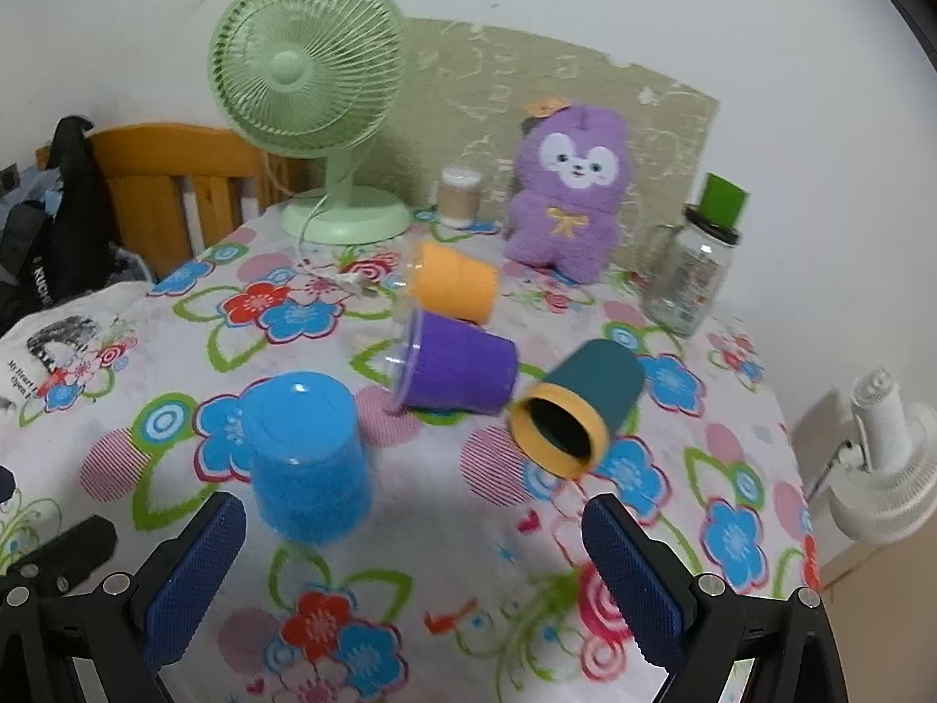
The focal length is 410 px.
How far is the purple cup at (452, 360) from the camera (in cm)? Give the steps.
Physical span ≈ 5.8 cm
Edges: (451, 410), (454, 319)
Apparent span = sqrt((454 - 451)^2 + (410 - 319)^2) = 91 px
Distance = focal length * physical span / apparent span = 410 * 5.8 / 91 = 26.1 cm
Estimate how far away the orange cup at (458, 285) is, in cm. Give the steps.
Physical span ≈ 7.8 cm
Edges: (407, 268), (495, 297)
Apparent span = sqrt((495 - 407)^2 + (297 - 268)^2) = 93 px
Distance = focal length * physical span / apparent span = 410 * 7.8 / 93 = 34.4 cm
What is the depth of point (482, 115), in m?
0.45
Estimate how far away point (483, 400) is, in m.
0.26
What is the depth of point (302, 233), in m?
0.45
